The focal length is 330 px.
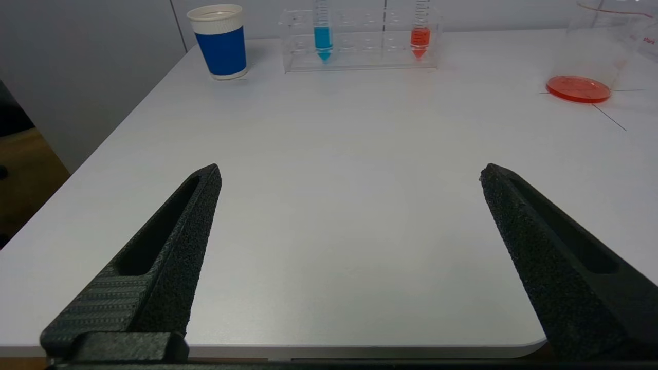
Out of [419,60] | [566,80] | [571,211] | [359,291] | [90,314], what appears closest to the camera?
[90,314]

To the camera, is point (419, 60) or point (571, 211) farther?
point (419, 60)

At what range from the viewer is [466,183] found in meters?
0.309

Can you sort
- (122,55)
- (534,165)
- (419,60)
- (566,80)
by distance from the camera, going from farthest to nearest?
(122,55), (419,60), (566,80), (534,165)

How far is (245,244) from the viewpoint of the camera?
10.49 inches

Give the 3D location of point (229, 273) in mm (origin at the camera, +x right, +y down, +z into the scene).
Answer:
(-72, 68, 248)

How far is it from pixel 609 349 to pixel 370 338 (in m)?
0.158

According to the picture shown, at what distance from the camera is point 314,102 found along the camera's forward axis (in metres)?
0.444

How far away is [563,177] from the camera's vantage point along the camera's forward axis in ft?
1.016

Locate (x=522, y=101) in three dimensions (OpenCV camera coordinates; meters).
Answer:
(0.253, -0.104, 0.423)

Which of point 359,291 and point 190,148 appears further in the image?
point 190,148

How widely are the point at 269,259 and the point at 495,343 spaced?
0.528 ft

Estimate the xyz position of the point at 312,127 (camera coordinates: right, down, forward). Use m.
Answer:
(-0.016, -0.066, 0.398)

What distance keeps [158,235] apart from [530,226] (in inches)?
3.95

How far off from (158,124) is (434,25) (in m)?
0.432

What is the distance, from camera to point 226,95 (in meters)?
0.474

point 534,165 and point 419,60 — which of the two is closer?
point 534,165

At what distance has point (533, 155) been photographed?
1.103ft

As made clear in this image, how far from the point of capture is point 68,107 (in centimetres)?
78.7

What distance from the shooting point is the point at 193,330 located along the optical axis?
0.706 ft

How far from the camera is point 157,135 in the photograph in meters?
0.400

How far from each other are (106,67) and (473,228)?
80.5 centimetres

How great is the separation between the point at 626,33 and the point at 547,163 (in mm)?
186
